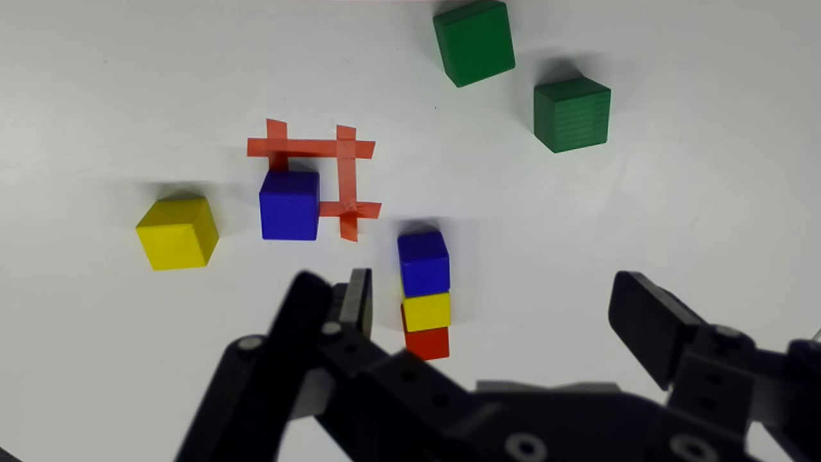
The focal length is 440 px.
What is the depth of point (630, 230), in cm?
51.6
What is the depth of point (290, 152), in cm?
41.9
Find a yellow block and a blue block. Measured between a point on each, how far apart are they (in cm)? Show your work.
Yellow block: pixel (177, 235), depth ≈ 39.6 cm
Blue block: pixel (289, 193), depth ≈ 38.8 cm
Offset across the image ≈ 10.9 cm
Depth offset = 39.6 − 38.8 = 0.8 cm
Distance = √(offset across the image² + depth offset²) = √(10.9² + 0.8²) = 10.9 cm
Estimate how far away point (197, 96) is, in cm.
38.3
